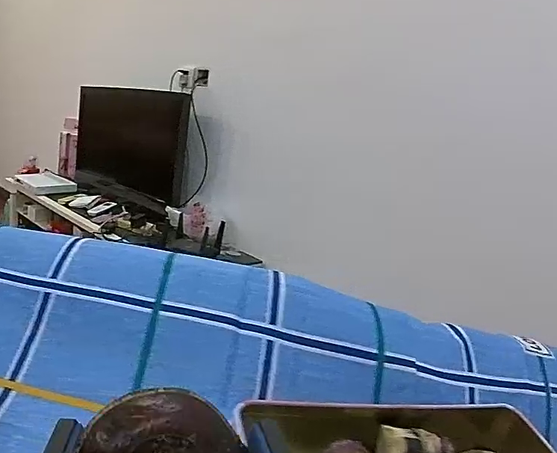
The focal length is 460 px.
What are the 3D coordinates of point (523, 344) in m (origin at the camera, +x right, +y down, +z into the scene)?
(0.213, 0.085, 0.341)

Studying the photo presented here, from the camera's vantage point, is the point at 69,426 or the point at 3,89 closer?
the point at 69,426

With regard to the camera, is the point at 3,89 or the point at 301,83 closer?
the point at 301,83

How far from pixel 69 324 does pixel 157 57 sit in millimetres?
1918

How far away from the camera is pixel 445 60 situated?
121.1cm

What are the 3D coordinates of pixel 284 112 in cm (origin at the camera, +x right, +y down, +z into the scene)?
(3.4, -39.4, 156.6)

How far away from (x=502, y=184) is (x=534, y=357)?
93.2 cm

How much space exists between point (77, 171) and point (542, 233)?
2042mm

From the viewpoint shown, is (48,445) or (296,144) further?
(296,144)

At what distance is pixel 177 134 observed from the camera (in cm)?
169.5

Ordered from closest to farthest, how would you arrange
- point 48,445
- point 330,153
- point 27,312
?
point 48,445 → point 27,312 → point 330,153

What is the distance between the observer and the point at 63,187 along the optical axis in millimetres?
2058

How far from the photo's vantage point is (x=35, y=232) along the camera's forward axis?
0.334 m

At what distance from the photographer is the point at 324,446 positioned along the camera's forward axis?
233 millimetres

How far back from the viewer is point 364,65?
4.499 feet

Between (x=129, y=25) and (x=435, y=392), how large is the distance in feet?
7.402

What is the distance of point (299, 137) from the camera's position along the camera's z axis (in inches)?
60.69

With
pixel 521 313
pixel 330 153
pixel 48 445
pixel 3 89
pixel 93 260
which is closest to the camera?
pixel 48 445

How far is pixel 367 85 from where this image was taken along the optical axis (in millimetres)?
1371

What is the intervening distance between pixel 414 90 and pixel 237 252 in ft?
2.792

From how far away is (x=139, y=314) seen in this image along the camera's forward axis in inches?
11.47

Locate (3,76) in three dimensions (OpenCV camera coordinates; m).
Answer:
(-2.147, -1.353, 3.170)

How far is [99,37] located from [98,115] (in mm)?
581
